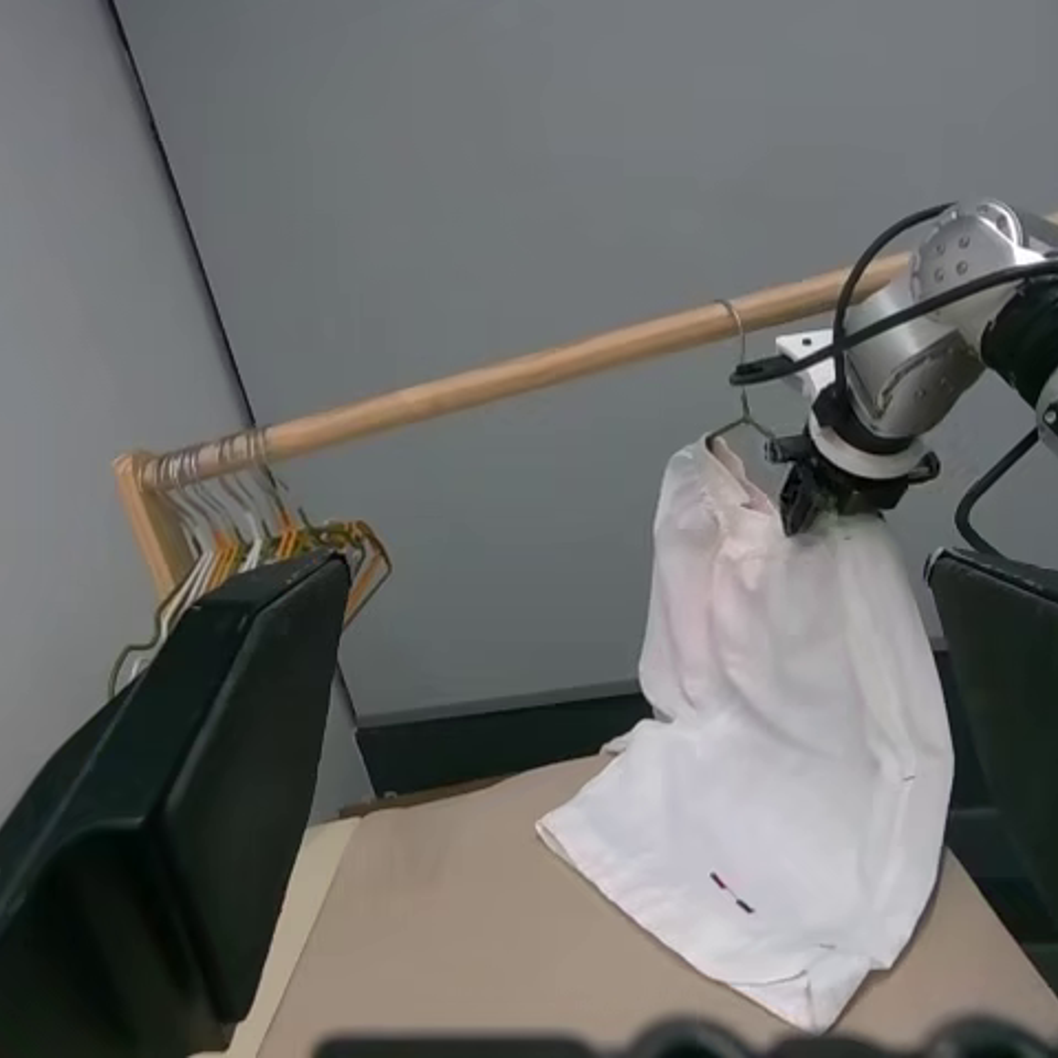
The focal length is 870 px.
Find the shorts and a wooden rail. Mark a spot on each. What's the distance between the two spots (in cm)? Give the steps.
Shorts: pixel (790, 728), depth ≈ 57.1 cm
Wooden rail: pixel (578, 353), depth ≈ 58.5 cm
Difference across the image ≈ 28.6 cm
Depth difference = 58.5 − 57.1 = 1.4 cm
Distance = √(difference across the image² + depth difference²) = √(28.6² + 1.4²) = 28.6 cm
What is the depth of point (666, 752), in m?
0.621
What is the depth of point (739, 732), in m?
0.602
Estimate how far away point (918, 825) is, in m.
0.460
